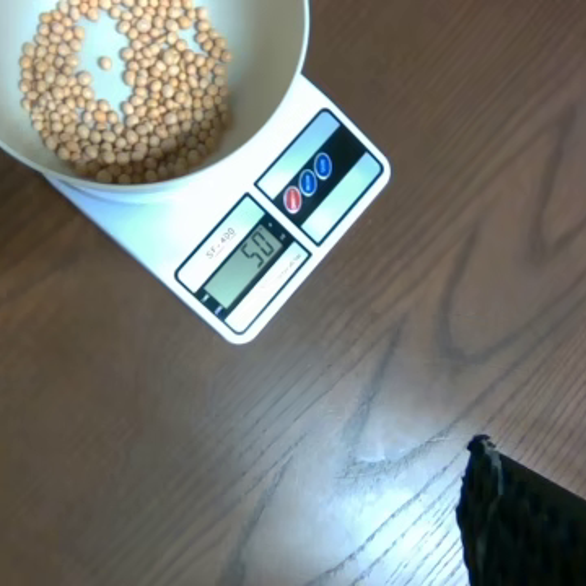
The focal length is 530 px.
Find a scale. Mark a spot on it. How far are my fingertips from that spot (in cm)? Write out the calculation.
Where the fingertips would meet: pixel (212, 481), depth ≈ 9.5 cm
Scale: pixel (235, 241), depth ≈ 31.5 cm
Ahead = object depth − fingertip depth = 31.5 − 9.5 = 22.0 cm
Right of the fingertips ≈ 1.1 cm
Down from the fingertips ≈ -6.5 cm
Total distance = √(ahead² + right² + down²) = √(22.0² + 1.1² + (-6.5)²) = 23.0 cm
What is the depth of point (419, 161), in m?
0.350
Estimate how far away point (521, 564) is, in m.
0.082
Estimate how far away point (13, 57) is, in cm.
27.8
